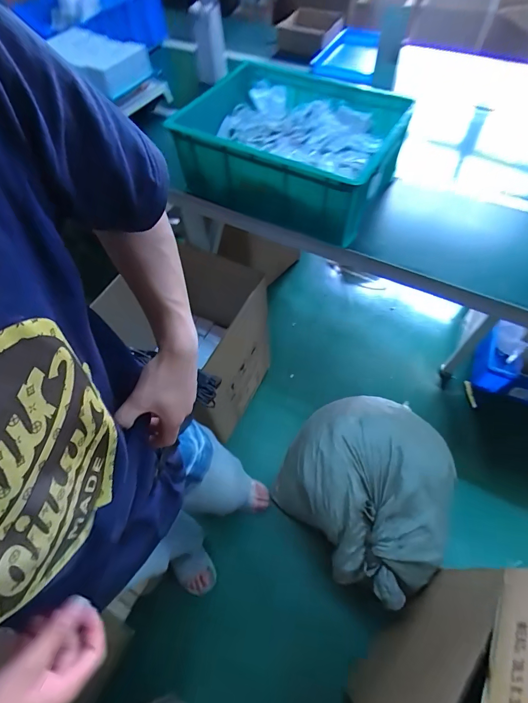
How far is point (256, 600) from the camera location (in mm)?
1210

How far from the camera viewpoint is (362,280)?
186.3 centimetres

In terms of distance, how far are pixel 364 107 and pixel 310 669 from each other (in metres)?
1.59

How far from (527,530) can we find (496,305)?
0.92 metres

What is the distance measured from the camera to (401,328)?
170.7 centimetres

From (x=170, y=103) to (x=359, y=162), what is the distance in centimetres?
81.6

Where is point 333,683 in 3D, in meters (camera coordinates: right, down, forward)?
(0.208, 0.985, 1.066)

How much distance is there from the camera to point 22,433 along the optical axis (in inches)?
8.95

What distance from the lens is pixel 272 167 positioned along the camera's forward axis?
0.75m

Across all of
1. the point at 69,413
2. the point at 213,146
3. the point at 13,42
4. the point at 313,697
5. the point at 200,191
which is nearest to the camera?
the point at 13,42

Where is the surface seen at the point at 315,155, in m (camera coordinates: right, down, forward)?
(0.130, -0.496, 0.907)

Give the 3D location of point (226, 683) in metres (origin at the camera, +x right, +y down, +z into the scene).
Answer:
(-0.114, 1.017, 1.099)

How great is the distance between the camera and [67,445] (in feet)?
0.91

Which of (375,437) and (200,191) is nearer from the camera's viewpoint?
(200,191)

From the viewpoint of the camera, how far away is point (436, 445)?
102.7cm

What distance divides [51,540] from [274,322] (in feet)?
4.61

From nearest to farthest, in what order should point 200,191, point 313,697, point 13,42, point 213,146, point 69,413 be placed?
point 13,42, point 69,413, point 213,146, point 200,191, point 313,697

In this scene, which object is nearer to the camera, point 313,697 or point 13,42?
point 13,42

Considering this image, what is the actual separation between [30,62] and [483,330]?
5.573 feet

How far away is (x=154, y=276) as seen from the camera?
0.38 meters

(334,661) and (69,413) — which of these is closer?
(69,413)

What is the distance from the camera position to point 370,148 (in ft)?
2.76

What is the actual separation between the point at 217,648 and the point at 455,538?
2.944 ft
